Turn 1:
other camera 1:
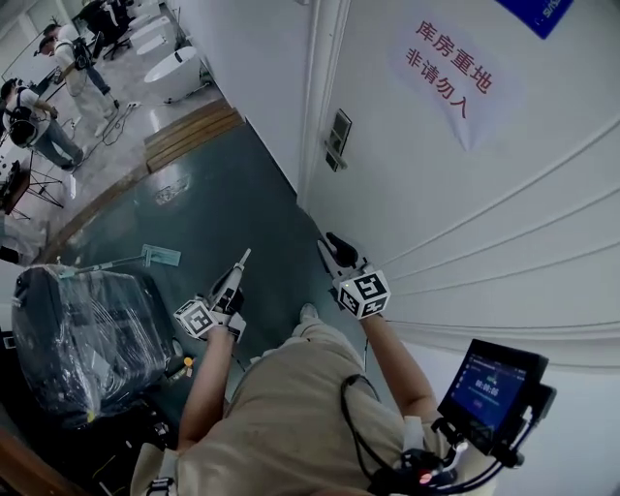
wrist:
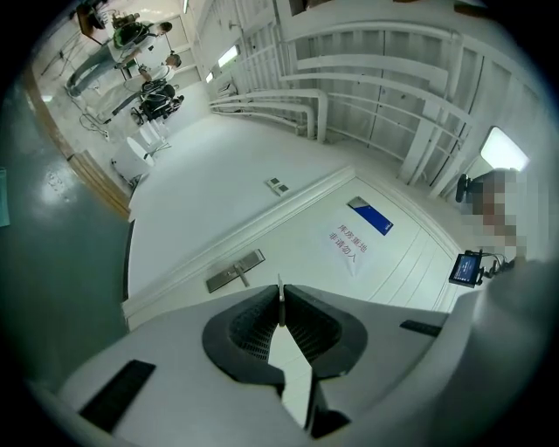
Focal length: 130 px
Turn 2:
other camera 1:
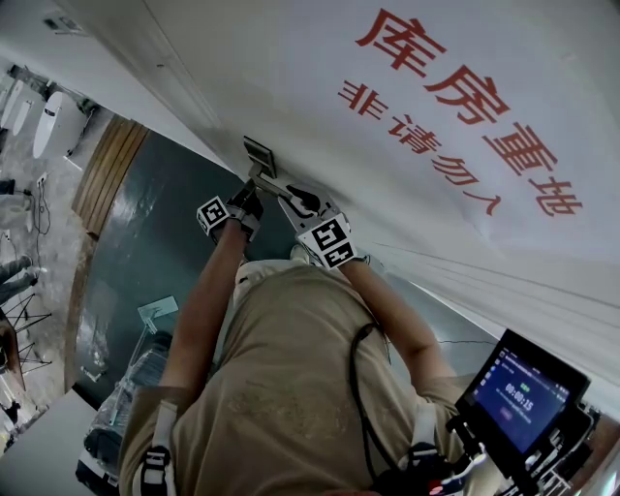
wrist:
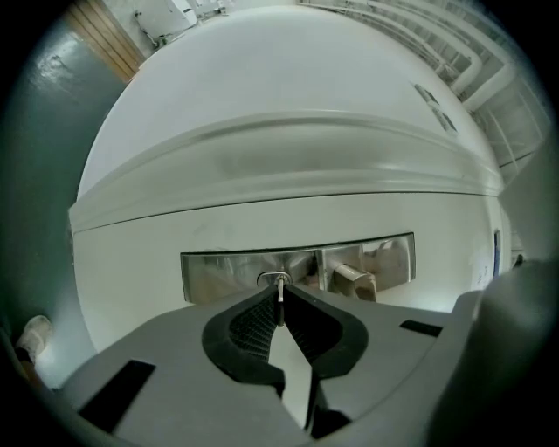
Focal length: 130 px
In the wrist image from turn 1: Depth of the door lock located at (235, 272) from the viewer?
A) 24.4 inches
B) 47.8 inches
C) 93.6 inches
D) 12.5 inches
A

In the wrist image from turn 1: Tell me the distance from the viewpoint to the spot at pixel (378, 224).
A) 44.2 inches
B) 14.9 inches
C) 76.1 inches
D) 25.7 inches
D

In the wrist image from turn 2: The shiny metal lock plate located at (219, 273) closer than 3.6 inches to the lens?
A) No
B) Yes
A

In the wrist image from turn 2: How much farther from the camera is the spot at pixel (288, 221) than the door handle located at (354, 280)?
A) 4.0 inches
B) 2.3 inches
B

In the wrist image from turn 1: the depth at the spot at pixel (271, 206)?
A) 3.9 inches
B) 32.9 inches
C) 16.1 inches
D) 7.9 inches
B

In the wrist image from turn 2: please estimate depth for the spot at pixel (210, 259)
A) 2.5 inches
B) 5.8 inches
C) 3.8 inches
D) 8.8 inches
B

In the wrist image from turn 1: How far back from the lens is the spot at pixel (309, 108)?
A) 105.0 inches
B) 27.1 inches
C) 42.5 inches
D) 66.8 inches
C

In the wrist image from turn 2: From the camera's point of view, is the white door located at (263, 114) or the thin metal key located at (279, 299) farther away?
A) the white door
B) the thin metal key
A

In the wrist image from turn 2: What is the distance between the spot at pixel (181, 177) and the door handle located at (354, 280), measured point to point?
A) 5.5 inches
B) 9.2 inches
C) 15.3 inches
B

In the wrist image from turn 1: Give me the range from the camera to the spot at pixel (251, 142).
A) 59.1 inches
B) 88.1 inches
A

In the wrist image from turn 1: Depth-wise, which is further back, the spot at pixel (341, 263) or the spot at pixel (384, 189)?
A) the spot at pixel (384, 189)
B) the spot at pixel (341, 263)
A

